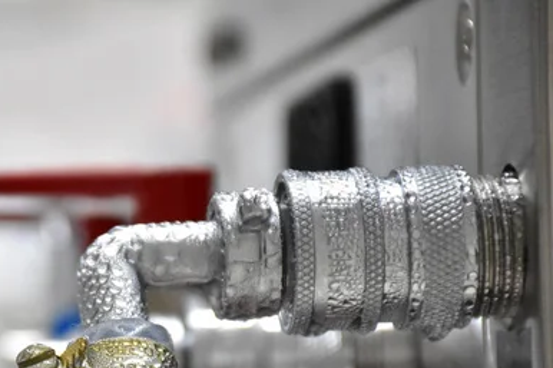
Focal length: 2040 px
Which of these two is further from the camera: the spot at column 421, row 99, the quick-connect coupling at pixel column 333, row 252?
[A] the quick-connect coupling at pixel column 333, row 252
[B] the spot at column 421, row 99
B

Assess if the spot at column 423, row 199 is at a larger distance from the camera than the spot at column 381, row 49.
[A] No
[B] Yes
A

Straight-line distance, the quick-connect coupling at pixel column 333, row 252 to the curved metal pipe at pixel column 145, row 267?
1.5 inches

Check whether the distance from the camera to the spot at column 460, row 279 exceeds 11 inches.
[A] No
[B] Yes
B

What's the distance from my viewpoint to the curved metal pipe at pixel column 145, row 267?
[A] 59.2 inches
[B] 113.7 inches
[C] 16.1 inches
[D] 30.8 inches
C

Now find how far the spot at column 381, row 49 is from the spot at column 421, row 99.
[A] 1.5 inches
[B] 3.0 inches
A

